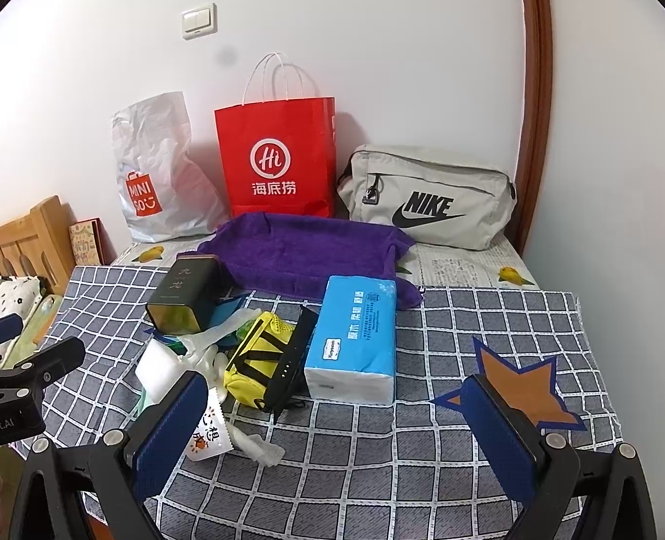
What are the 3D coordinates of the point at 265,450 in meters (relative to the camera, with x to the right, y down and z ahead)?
(-0.065, 0.171, 0.244)

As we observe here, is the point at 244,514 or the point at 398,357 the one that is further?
the point at 398,357

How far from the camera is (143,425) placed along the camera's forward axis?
6.5cm

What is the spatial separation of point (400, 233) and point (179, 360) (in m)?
0.43

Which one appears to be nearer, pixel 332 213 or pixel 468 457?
pixel 468 457

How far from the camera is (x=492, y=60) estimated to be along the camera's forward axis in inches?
20.28

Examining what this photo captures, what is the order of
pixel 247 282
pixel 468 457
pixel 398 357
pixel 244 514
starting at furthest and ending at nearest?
pixel 247 282, pixel 398 357, pixel 468 457, pixel 244 514

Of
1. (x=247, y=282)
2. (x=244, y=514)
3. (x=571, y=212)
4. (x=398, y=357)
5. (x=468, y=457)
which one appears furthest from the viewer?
(x=571, y=212)

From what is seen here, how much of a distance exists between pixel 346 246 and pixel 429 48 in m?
0.51

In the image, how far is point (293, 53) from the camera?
55.0 cm

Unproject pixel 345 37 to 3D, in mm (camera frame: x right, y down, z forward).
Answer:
(29, -523, 525)

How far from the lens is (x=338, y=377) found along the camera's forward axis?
276mm

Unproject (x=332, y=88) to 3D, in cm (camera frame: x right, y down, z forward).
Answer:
(-0.1, -41.5, 59.4)

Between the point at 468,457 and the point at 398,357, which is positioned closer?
the point at 468,457

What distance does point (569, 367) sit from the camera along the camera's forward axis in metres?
0.30

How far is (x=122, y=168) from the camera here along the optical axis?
502 millimetres

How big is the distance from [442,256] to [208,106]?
0.64m

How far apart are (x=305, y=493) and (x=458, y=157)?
61.8cm

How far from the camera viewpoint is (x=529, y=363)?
0.32 meters

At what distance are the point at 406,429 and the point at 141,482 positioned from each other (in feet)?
0.84

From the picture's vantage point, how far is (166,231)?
59.5 cm

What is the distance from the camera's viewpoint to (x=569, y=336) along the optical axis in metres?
0.35

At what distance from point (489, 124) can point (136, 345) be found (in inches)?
33.59
